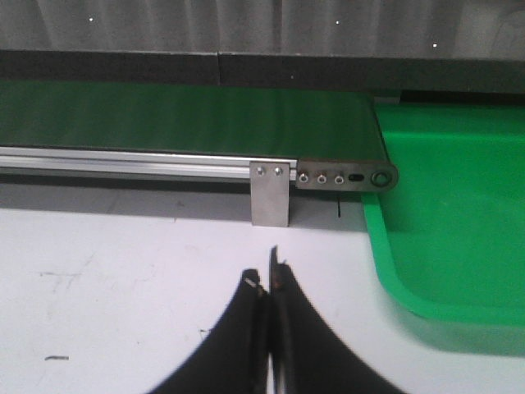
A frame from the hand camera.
Report the depth value at the bright green tray @ <447, 230>. [cm] Round it.
36
Compute the lateral displacement of the bright green tray @ <447, 230> from the center of the fingertips. [cm] Round it. Count right as positive.
+16
